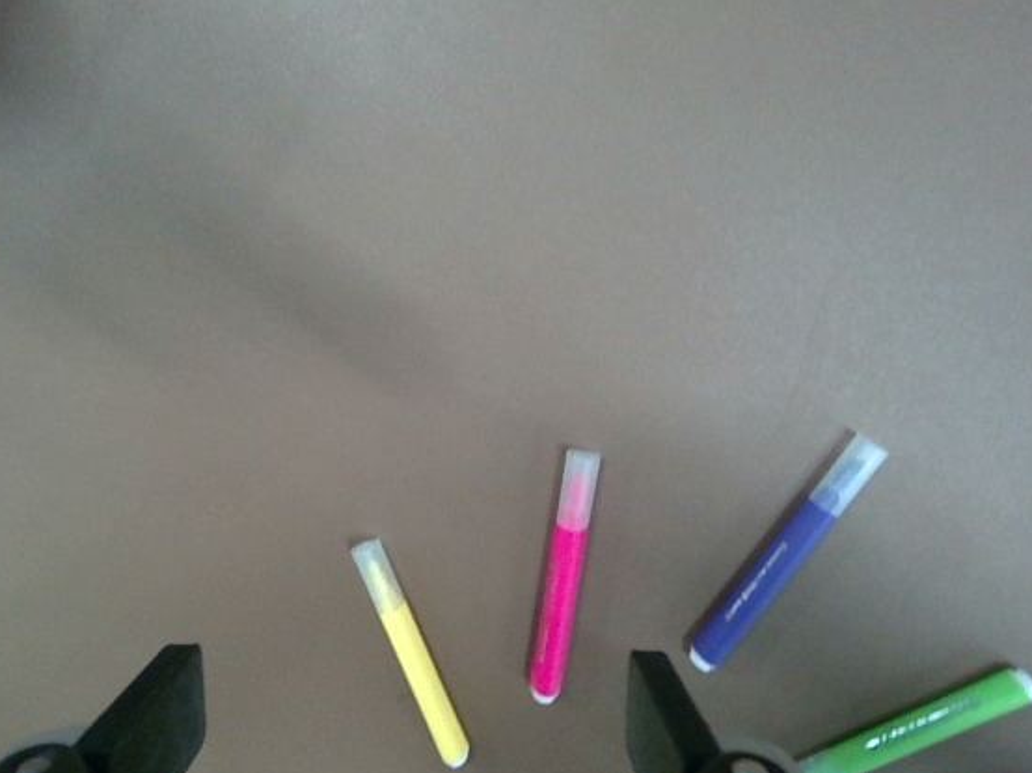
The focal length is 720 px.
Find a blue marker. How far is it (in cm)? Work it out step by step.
Pixel: (859, 461)
Edge pixels: (698, 665), (873, 443)
Size in the image = sqrt((873 - 698)**2 + (665 - 443)**2) = 283 px
True size ~ 13.0 cm
Distance = focal length * true size / size in the image = 720 * 13.0 / 283 = 33.1 cm
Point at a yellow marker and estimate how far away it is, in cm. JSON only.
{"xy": [371, 561], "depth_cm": 35.4}
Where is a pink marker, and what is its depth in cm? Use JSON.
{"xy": [570, 539], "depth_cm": 33.6}
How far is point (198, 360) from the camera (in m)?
0.34
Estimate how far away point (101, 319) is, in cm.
34.4
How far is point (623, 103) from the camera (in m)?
0.29
